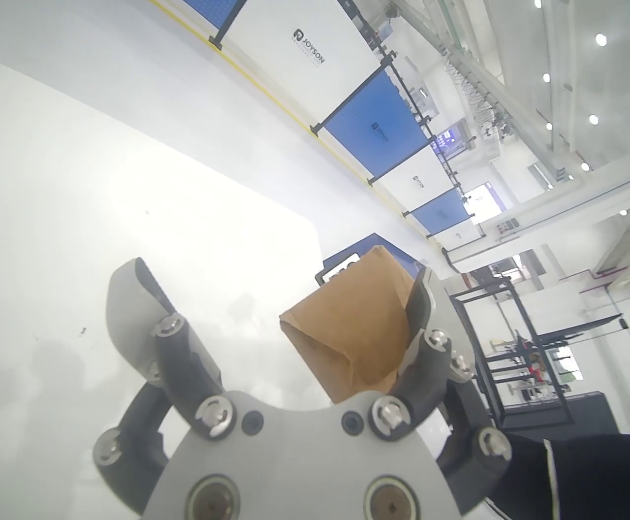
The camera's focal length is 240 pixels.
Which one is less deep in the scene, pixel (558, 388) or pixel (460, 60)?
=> pixel (558, 388)
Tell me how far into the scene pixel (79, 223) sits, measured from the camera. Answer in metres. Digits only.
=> 0.32
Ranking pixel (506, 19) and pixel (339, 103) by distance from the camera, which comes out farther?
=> pixel (506, 19)
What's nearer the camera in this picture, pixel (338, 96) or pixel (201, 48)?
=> pixel (201, 48)
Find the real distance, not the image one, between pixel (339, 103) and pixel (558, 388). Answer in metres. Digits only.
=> 3.28
